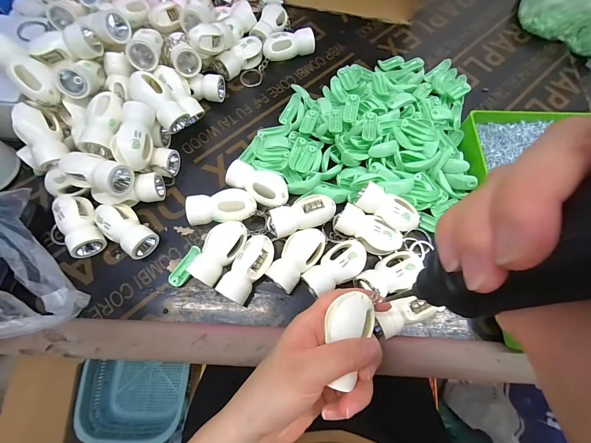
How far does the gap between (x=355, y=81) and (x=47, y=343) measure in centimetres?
41.8

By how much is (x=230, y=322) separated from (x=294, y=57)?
341 millimetres

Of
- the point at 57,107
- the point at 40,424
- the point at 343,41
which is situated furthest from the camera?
the point at 40,424

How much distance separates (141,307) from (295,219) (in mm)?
169

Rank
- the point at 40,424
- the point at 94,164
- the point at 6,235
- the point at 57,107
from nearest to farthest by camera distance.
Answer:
the point at 6,235
the point at 94,164
the point at 57,107
the point at 40,424

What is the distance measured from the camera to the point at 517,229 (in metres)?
0.083

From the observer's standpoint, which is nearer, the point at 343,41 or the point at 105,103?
the point at 105,103

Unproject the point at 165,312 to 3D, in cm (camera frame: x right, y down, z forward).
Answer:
(-12.3, 8.6, 27.1)

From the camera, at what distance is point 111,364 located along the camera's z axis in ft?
2.463

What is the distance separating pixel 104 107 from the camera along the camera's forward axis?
281mm

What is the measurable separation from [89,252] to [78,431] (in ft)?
2.223

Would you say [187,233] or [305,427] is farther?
[187,233]

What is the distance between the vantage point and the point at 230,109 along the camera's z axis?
357 mm

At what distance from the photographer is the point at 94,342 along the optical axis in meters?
0.248

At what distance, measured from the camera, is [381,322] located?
24.3 cm

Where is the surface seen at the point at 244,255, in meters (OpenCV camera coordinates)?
(-0.046, 0.031, 0.261)

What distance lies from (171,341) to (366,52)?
1.389 ft

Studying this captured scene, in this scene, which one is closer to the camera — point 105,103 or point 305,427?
point 305,427

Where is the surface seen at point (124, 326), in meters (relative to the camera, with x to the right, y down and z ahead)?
(-0.151, 0.093, 0.251)

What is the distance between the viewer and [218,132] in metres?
0.345

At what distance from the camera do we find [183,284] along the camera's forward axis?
276 mm

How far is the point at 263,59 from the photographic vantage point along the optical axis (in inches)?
14.80

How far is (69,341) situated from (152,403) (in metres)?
0.646
